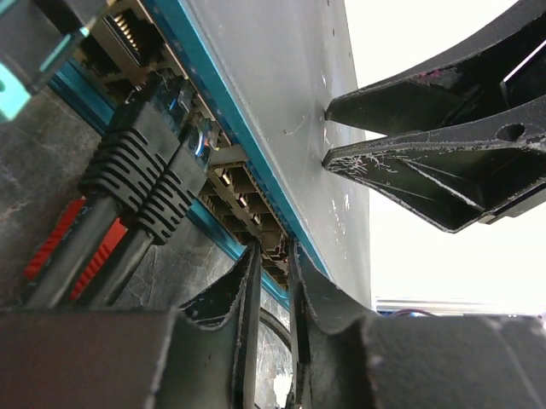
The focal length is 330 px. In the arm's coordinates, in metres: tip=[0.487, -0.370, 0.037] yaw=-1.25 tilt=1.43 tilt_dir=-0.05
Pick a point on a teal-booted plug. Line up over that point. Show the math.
Teal-booted plug: at (14, 94)
Going straight down, the gripper lands at: (274, 247)
Gap right in the image ~ -0.114 m
Gap up in the image ~ 0.004 m
Image right, in the arm's axes = (cos(yaw), sin(yaw)) = (cos(-1.25), sin(-1.25)) = (0.315, -0.949)
Image up, in the arm's axes = (-sin(yaw), cos(yaw)) = (0.949, 0.315)
Move = gap right * image right + gap up * image up = -0.114 * (0.315, -0.949) + 0.004 * (0.949, 0.315) = (-0.032, 0.109) m
Target = tip + move = (0.487, -0.370) + (-0.032, 0.109) = (0.455, -0.261) m
Distance to move = sqrt((-0.032)**2 + 0.109**2) = 0.114 m
Lined up to begin with (within 0.02 m)? 0.114 >= 0.02, so no
